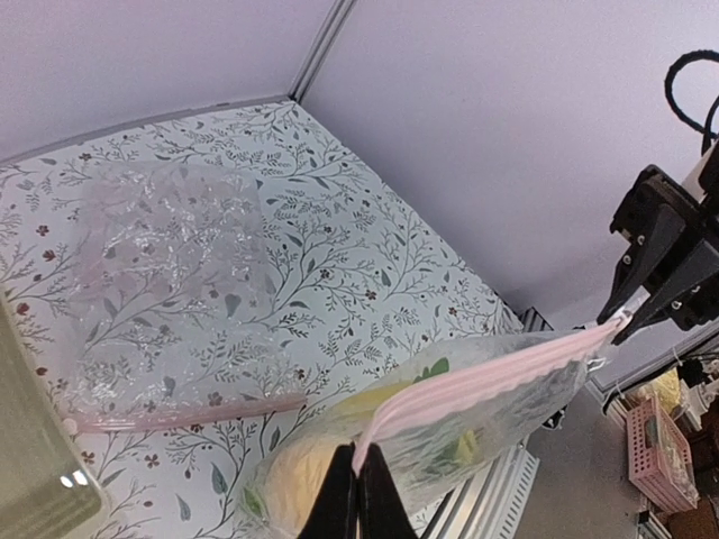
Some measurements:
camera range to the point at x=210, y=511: 28.7 cm
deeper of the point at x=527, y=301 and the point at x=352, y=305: the point at x=527, y=301
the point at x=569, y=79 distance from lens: 54.7 cm
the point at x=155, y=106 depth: 56.1 cm
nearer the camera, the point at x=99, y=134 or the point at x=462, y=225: the point at x=99, y=134
